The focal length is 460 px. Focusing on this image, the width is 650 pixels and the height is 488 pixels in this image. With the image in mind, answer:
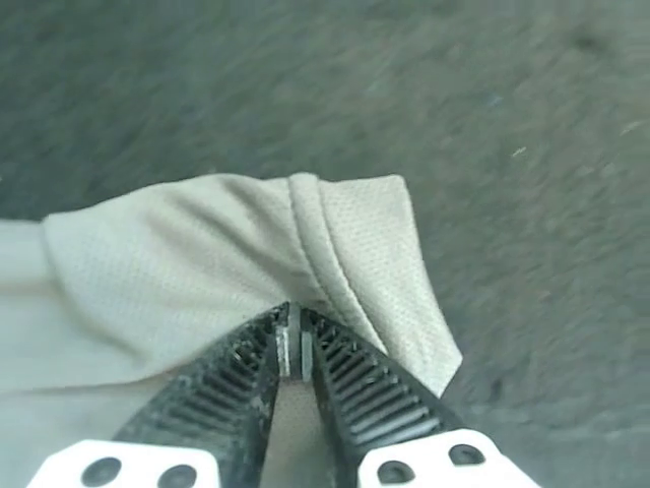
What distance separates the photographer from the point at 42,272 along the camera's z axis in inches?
4.93

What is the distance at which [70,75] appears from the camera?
0.393 ft

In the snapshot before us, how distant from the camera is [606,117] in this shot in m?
0.121

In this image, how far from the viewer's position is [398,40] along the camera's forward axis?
0.118 meters

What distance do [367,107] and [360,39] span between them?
17mm

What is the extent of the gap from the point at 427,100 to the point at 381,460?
86 mm

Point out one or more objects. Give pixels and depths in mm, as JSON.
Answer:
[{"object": "shirt", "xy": [204, 254], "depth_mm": 128}]

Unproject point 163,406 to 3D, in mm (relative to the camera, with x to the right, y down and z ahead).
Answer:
(-32, 34, 94)

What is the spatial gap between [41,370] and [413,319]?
10.4 cm

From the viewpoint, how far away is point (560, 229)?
0.412 ft

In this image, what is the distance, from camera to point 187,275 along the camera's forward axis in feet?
0.418

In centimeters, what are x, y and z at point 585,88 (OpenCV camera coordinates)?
(6.9, -3.9, 12.0)

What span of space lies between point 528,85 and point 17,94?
0.434ft

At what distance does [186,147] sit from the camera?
0.123 meters

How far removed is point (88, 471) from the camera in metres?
0.077

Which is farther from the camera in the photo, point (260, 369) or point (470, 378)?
point (470, 378)
